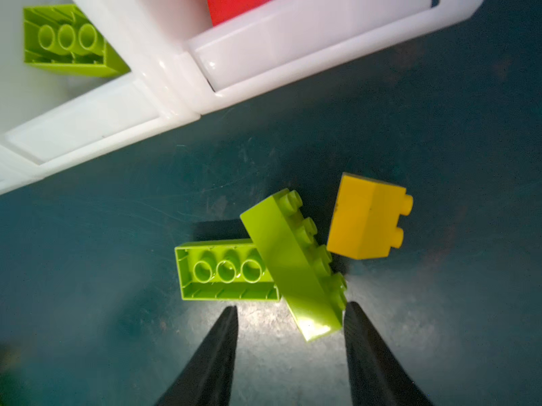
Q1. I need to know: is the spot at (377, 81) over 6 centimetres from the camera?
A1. Yep.

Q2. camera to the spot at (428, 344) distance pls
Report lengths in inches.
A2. Approximately 4.8 inches.

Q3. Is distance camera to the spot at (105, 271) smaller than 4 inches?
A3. Nope.

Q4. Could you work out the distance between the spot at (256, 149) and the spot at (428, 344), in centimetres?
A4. About 13.8 centimetres, straight-line.

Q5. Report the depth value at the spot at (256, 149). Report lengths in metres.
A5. It's about 0.135 metres away.

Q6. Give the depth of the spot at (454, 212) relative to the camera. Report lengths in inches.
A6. Depth: 4.3 inches.

